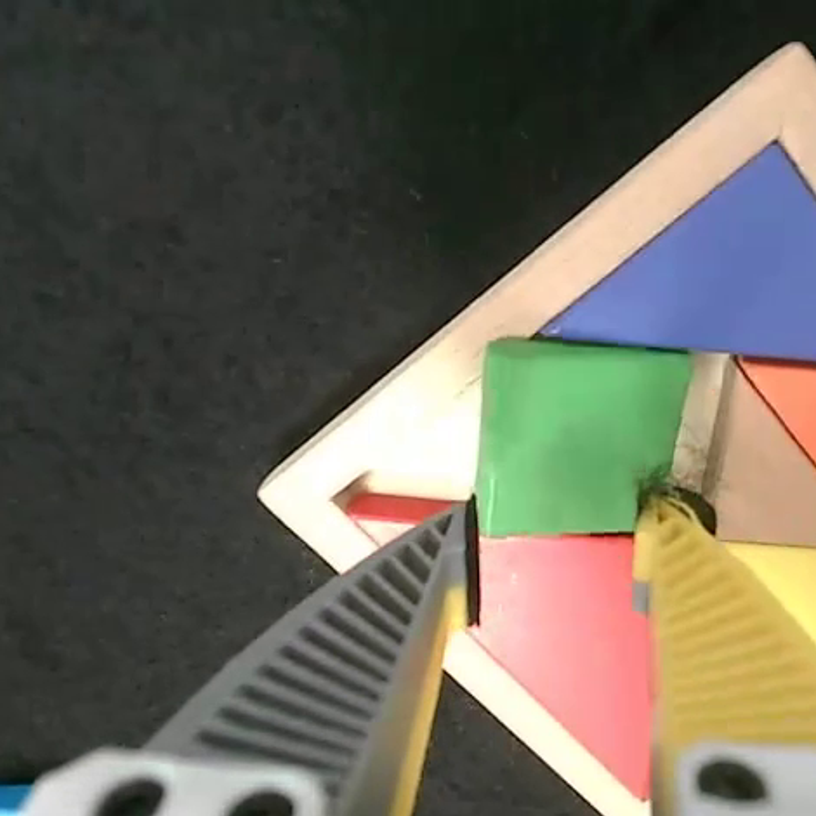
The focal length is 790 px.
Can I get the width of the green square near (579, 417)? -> The green square near (579, 417): about 3.3 centimeters.
